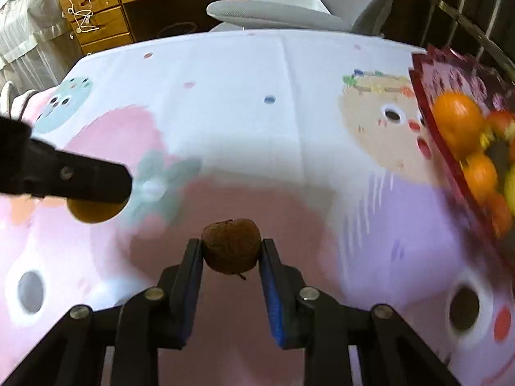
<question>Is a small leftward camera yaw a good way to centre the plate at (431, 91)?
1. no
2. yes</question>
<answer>1.</answer>
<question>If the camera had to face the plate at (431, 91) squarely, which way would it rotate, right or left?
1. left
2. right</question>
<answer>2.</answer>
